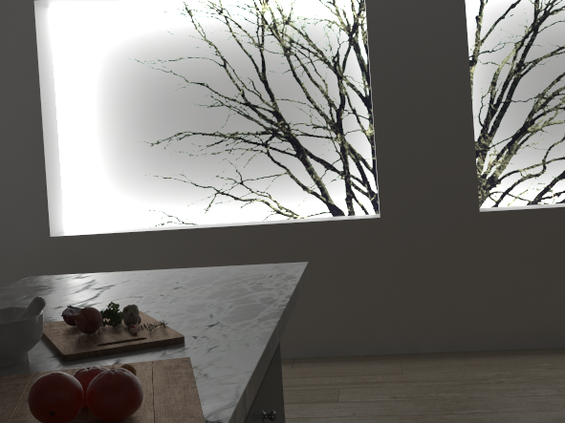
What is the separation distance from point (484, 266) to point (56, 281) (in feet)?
8.03

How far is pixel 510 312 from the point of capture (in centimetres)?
428

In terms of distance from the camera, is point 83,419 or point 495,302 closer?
point 83,419

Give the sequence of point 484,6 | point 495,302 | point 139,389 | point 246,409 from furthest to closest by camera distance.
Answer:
1. point 484,6
2. point 495,302
3. point 246,409
4. point 139,389

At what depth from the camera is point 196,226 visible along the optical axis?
4496 millimetres

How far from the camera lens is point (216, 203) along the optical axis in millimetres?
4801

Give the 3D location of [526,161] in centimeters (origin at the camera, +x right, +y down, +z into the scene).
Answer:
(132, -27, 462)

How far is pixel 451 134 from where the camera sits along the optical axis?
424 cm

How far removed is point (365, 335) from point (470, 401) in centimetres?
95

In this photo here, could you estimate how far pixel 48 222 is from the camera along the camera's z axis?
14.7 feet

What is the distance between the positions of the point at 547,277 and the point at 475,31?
1372 millimetres

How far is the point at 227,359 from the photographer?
1.41m

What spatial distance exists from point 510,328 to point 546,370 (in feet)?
1.43

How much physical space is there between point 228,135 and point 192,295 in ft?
9.08

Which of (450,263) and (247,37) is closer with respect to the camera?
(450,263)

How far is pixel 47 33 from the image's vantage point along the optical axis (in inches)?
180

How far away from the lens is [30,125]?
4.45 meters

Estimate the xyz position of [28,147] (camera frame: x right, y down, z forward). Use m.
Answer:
(-1.35, -0.34, 4.46)

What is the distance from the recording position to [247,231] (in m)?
4.38

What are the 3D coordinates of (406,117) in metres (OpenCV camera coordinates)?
(0.62, -0.47, 4.26)

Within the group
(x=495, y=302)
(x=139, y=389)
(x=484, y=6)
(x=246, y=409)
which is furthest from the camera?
(x=484, y=6)

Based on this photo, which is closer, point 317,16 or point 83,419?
point 83,419

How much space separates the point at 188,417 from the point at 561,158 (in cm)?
396
